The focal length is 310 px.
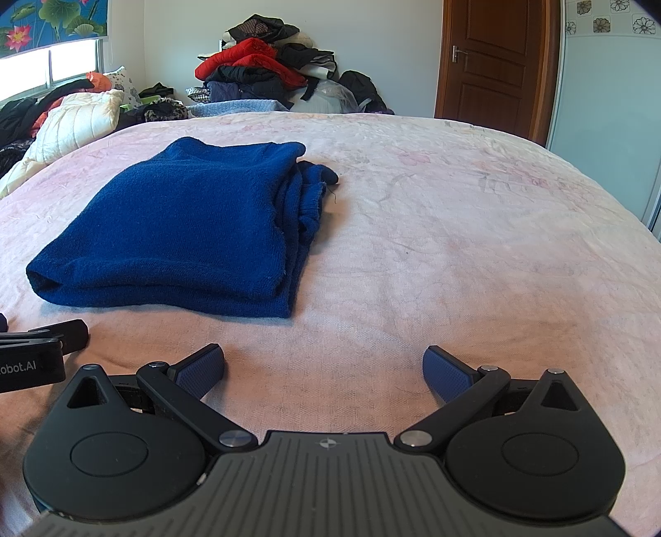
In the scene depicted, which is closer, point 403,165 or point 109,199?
point 109,199

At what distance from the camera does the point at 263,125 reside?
0.565 m

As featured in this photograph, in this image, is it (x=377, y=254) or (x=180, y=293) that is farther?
(x=377, y=254)

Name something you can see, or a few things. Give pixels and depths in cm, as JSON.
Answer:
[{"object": "brown door", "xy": [492, 62], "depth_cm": 167.0}]

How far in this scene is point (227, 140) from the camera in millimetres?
475

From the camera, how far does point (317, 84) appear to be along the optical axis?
1731mm

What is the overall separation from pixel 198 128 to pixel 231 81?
1.285 metres

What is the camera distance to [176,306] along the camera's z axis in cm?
16.7

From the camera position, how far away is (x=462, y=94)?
1.894m

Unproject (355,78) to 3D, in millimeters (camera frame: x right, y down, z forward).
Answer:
(203, -1407, 1860)

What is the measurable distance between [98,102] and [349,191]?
2.905 feet

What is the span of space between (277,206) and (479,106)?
2.464m

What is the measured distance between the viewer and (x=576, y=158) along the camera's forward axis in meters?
0.878

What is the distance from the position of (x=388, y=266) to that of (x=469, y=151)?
397 millimetres

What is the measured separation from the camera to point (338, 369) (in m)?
0.139

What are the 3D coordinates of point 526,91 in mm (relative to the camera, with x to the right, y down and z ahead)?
(1585, -1471, 1729)

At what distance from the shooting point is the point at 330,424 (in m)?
0.117

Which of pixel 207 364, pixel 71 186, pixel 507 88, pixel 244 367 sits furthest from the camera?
pixel 507 88
